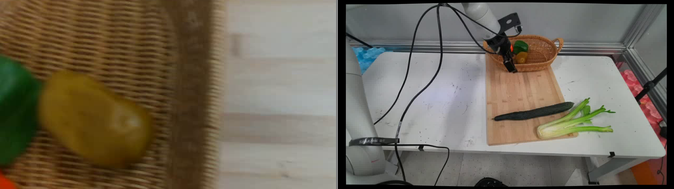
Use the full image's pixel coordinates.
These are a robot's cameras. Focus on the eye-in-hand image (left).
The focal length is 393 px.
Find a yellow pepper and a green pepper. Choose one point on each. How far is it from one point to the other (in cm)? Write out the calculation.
Yellow pepper: at (93, 119), depth ≈ 27.7 cm
Green pepper: at (9, 108), depth ≈ 29.3 cm
Gap across the image ≈ 6.7 cm
Depth gap = 29.3 − 27.7 = 1.6 cm
Straight-line distance = √(gap across the image² + depth gap²) = √(6.7² + 1.6²) = 6.9 cm
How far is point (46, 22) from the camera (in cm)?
35.0
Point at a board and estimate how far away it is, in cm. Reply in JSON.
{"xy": [308, 111], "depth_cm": 31.1}
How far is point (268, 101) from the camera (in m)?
0.317
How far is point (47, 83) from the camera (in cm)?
29.1
